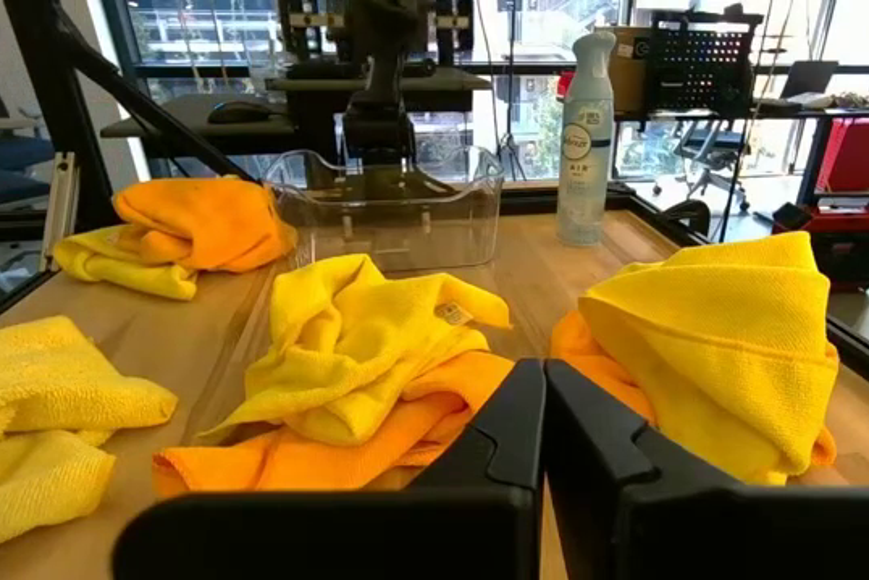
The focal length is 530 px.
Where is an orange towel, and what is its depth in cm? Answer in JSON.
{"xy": [209, 226], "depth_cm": 55.5}
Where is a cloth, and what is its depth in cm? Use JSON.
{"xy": [52, 390], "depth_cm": 31.0}
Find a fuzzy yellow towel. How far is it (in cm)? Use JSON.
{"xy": [367, 330], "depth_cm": 35.8}
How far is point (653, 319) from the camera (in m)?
0.328
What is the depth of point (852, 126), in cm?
337.9
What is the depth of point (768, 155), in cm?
365.5
